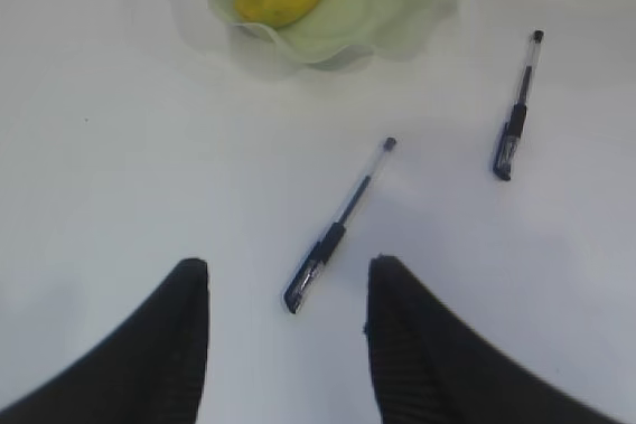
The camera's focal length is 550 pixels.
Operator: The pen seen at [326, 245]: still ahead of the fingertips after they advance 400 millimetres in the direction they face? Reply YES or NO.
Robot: NO
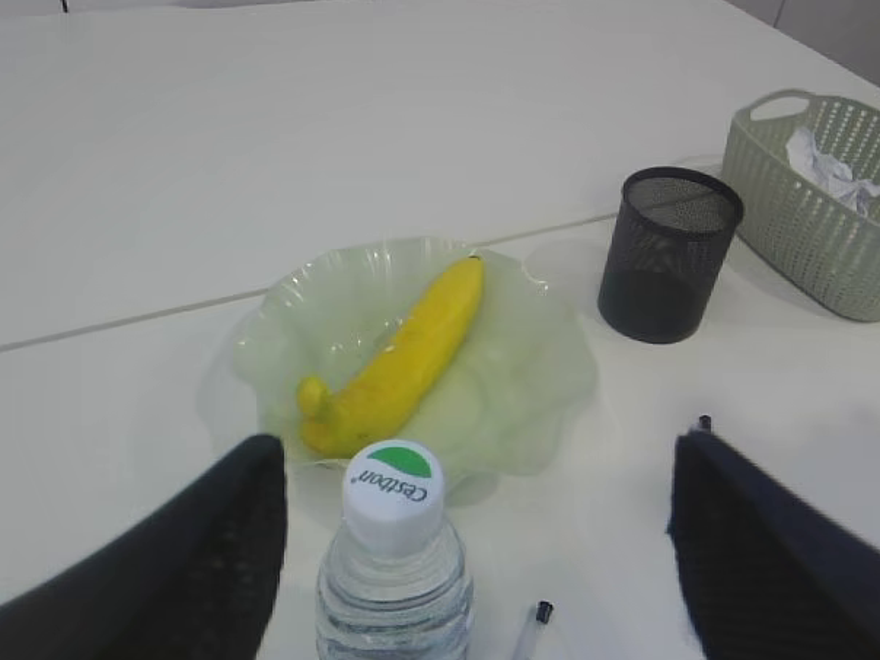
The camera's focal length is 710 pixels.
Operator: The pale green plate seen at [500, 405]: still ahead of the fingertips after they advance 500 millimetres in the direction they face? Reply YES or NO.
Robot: NO
